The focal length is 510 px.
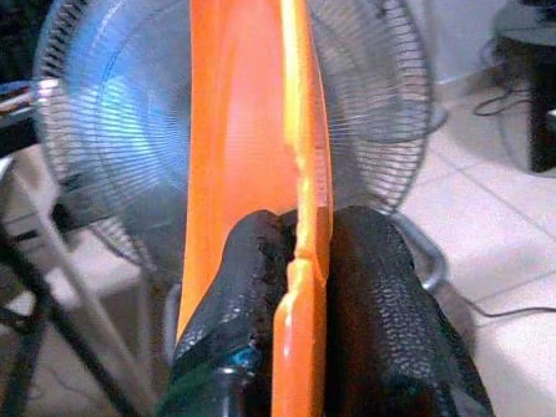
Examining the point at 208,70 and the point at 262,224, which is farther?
the point at 208,70

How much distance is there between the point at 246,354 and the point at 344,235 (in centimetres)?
2.8

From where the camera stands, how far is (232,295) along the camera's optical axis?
69 mm

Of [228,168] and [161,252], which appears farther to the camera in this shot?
[161,252]

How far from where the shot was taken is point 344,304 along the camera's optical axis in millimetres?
70

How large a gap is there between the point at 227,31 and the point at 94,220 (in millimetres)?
461

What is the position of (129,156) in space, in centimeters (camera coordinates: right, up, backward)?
(-16.5, 5.8, -55.4)

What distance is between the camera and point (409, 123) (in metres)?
0.56

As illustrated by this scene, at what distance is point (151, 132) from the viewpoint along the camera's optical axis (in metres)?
0.54

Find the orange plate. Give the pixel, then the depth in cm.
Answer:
[243,82], 16.6 cm

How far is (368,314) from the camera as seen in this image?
6.6 centimetres

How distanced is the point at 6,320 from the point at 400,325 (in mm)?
731

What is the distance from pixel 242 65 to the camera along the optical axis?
0.16 m

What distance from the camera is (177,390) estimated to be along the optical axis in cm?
6.3

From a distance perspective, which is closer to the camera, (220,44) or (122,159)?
(220,44)

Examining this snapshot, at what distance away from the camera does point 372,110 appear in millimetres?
554

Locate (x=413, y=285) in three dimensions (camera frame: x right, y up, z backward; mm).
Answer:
(18, -10, -70)

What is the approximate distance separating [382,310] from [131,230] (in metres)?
0.55
